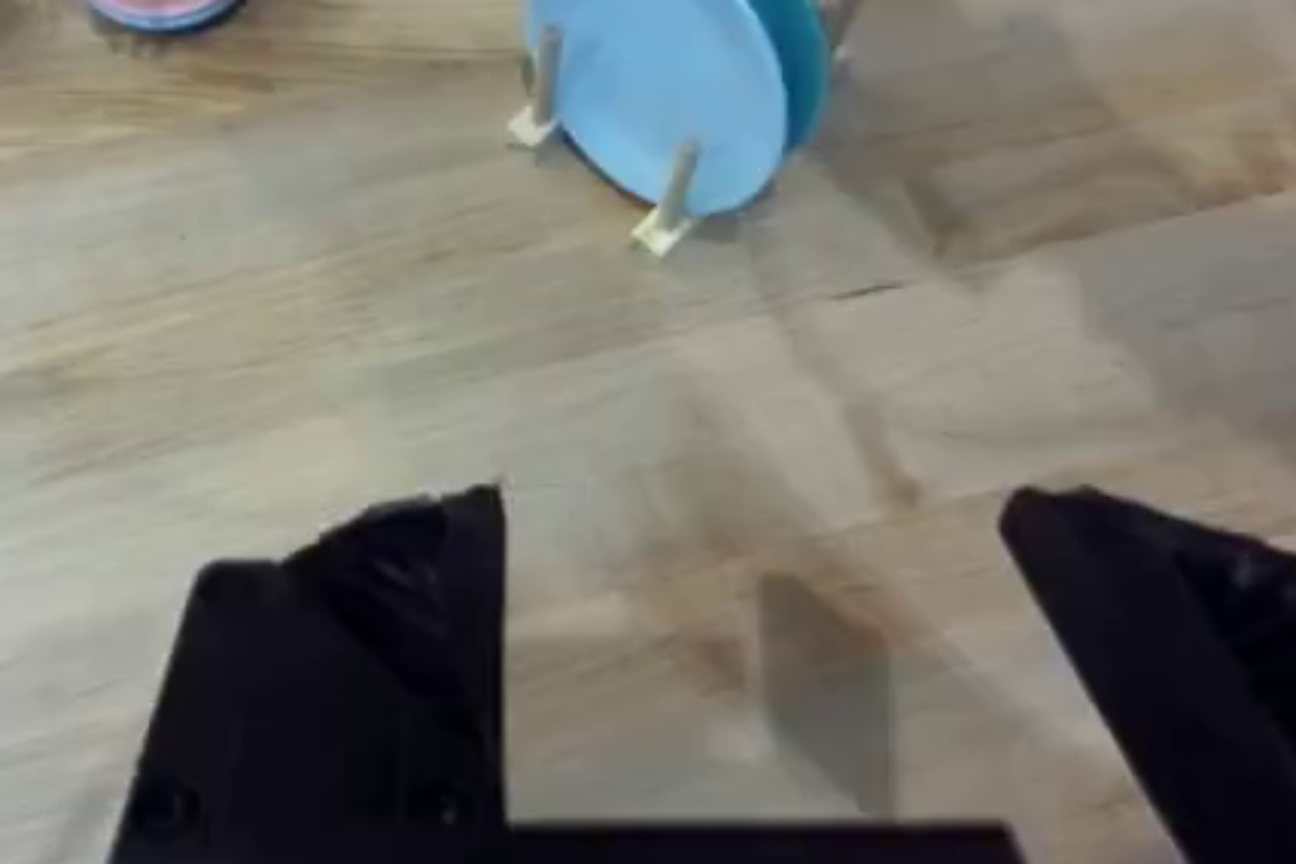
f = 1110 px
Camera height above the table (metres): 0.411
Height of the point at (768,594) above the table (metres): 0.000
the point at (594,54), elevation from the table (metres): 0.057
